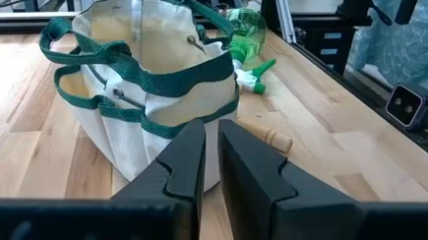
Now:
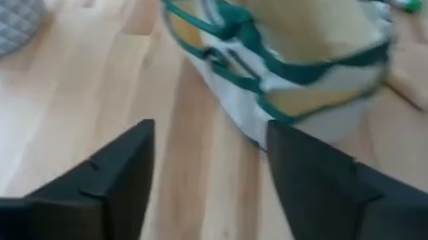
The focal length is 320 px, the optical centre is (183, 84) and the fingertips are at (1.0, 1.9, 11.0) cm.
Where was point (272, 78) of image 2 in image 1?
[151, 100]
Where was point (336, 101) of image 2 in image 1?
[206, 115]
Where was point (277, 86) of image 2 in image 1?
[157, 105]
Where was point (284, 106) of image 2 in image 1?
[165, 121]
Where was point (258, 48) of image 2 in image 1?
[135, 74]
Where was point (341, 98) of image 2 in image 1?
[210, 113]
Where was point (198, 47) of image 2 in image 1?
[86, 97]
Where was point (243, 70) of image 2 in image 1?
[128, 104]
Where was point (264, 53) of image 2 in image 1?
[140, 76]
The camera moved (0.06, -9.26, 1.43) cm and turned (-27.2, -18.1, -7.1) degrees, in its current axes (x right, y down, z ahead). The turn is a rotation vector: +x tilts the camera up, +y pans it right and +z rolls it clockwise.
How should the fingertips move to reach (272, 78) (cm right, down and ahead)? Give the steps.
Match in image 1: (151, 100)
Lens distortion: small
Without the rotation = (151, 100) rotated by (27.2, 18.1, 7.1) degrees = (266, -61)
Disparity in y = -61 - 78 = -139 px
Pixels from centre = -61 - 84 = -145 px
Depth = (focal length * move down - pixels from centre * move ahead) / disparity = (320 * (-9.26) - (-145) * 1.43) / (-139) = (-2963.2 - (-207.35)) / (-139) = -2755.85 / (-139) = 19.8 cm
Right of the camera = (x - centre x) * depth / focal length = (272 - 183) * 19.8 / 320 = 5.5 cm
Down from the camera = (y - centre y) * depth / focal length = (78 - 84) * 19.8 / 320 = -0.4 cm
From the fingertips = (right, down, depth) - fingertips = (5.5, -0.4, 19.8) - (1.0, 1.9, 11.0) = (4.5, -2.3, 8.8) cm
Between the fingers? no
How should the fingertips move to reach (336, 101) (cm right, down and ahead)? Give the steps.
Match in image 1: (206, 115)
Lens distortion: small
Without the rotation = (206, 115) rotated by (27.2, 18.1, 7.1) degrees = (327, -38)
Disparity in y = -38 - 101 = -139 px
Pixels from centre = -38 - 84 = -122 px
Depth = (focal length * move down - pixels from centre * move ahead) / disparity = (320 * (-9.26) - (-122) * 1.43) / (-139) = (-2963.2 - (-174.46)) / (-139) = -2788.74 / (-139) = 20.1 cm
Right of the camera = (x - centre x) * depth / focal length = (336 - 183) * 20.1 / 320 = 9.6 cm
Down from the camera = (y - centre y) * depth / focal length = (101 - 84) * 20.1 / 320 = 1.1 cm
From the fingertips = (right, down, depth) - fingertips = (9.6, 1.1, 20.1) - (1.0, 1.9, 11.0) = (8.6, -0.8, 9.1) cm
Between the fingers? no
